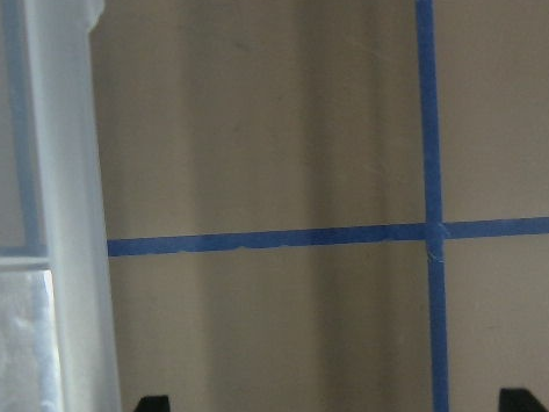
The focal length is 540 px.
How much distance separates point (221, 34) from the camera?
1.035 ft

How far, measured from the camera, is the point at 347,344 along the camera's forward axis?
329 mm

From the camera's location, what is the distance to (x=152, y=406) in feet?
0.45

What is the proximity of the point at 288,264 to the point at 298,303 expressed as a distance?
0.082 feet

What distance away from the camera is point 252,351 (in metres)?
0.33

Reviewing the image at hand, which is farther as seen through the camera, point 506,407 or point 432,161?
point 432,161

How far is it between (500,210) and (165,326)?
21.4 centimetres

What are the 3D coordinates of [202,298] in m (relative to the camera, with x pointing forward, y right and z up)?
(0.329, -0.044, -0.056)

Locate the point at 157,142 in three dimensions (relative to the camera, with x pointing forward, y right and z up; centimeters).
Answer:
(32.2, -6.9, 3.8)

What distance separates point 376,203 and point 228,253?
9.4 centimetres

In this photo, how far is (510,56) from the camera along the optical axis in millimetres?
312

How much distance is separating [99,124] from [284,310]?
15.6 centimetres

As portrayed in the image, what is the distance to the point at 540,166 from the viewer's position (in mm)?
317

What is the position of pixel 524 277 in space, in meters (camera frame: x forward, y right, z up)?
(0.323, 0.151, -0.044)

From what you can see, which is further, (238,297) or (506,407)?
(238,297)

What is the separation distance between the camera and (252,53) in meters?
0.32

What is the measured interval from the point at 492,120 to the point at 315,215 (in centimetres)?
11.9

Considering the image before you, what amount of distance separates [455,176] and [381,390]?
0.453 ft

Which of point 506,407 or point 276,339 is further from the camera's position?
point 276,339

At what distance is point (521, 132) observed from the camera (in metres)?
0.32

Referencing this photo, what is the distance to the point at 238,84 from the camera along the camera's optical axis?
0.32 meters
